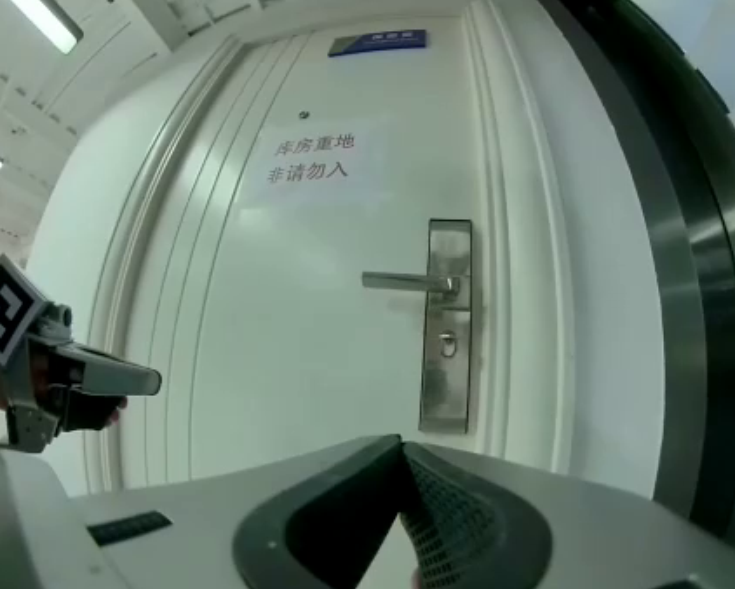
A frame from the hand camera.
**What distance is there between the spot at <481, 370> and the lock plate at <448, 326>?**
80 mm

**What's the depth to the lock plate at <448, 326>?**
373 mm

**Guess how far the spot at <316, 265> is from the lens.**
462 mm

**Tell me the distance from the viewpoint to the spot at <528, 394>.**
286 mm

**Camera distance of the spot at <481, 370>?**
339 mm

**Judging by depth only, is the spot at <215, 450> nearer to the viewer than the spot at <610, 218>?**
no

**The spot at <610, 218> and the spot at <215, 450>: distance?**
819 mm

